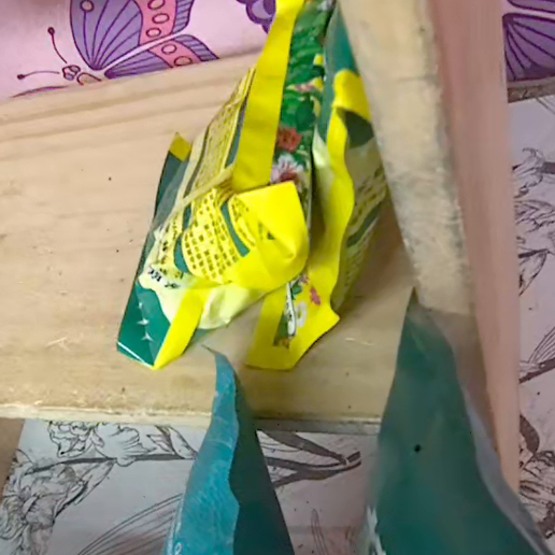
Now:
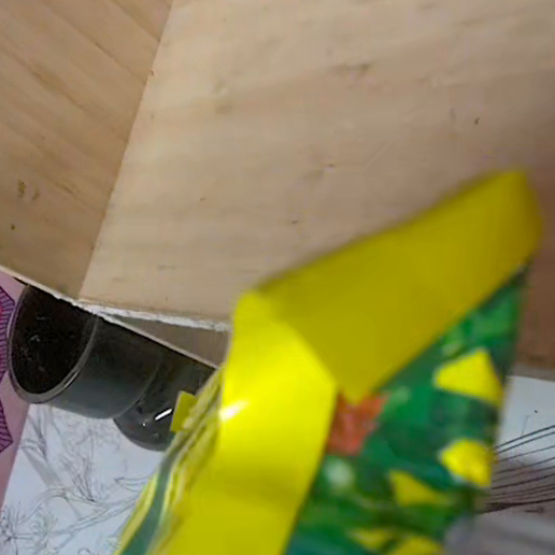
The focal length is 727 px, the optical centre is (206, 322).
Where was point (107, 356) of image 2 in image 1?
out of view
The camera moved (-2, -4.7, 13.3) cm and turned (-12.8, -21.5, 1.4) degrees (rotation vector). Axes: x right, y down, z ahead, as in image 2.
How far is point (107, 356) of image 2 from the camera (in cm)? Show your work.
Same point in image 1: out of view, so can't triangulate
Estimated depth ~ 39.3 cm
